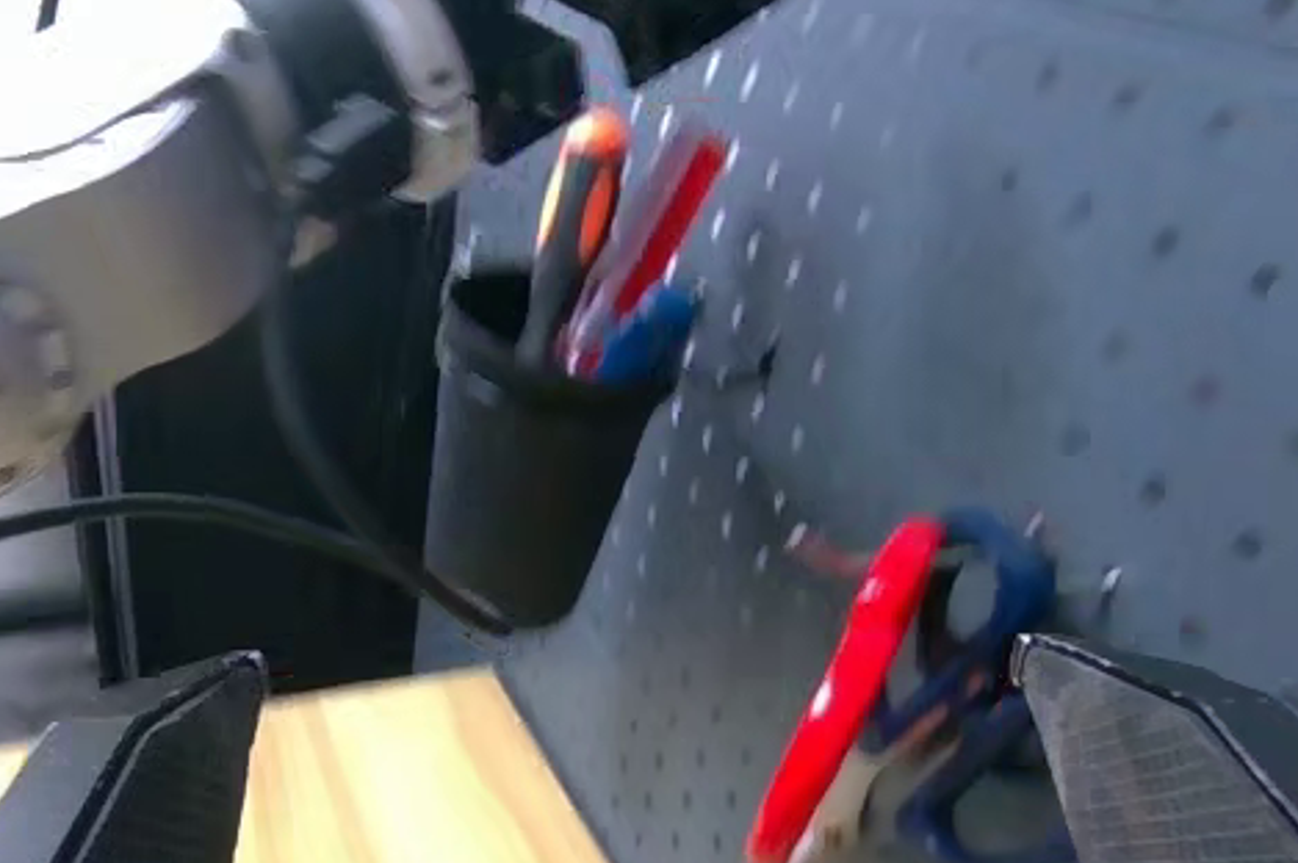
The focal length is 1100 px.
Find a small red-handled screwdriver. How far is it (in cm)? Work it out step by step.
Pixel: (579, 203)
Edges: (538, 231), (603, 247)
Apparent size = √((603 − 538)² + (247 − 231)²) = 67 px
Real size ≈ 2.2 cm
Depth = focal length × real size ÷ apparent size = 1100 × 2.2 ÷ 67 = 36.1 cm
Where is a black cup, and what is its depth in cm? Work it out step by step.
Pixel: (538, 449)
Edges: (439, 411), (618, 492)
Apparent size = √((618 − 439)² + (492 − 411)²) = 196 px
Real size ≈ 6.4 cm
Depth = focal length × real size ÷ apparent size = 1100 × 6.4 ÷ 196 = 35.9 cm
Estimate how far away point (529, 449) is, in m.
0.338
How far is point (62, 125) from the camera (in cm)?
19.1
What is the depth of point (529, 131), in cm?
24.5
